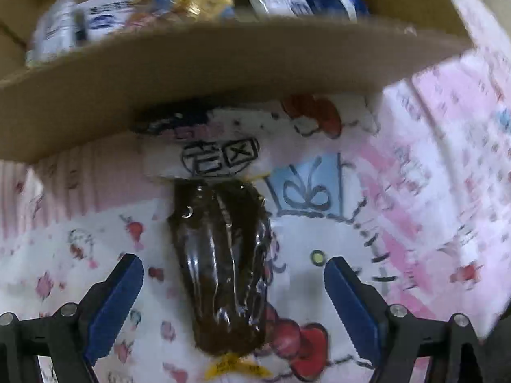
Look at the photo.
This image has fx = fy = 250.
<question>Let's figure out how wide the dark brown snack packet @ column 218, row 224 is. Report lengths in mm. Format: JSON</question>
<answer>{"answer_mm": 39}</answer>
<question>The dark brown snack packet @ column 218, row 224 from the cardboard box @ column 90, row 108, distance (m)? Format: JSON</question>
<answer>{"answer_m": 0.079}</answer>
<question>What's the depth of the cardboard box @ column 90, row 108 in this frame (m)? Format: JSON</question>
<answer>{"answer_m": 0.085}</answer>
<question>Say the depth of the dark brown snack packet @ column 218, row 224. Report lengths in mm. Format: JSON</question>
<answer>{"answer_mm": 120}</answer>
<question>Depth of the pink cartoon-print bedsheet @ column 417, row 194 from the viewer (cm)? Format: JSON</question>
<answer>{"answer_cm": 14.0}</answer>
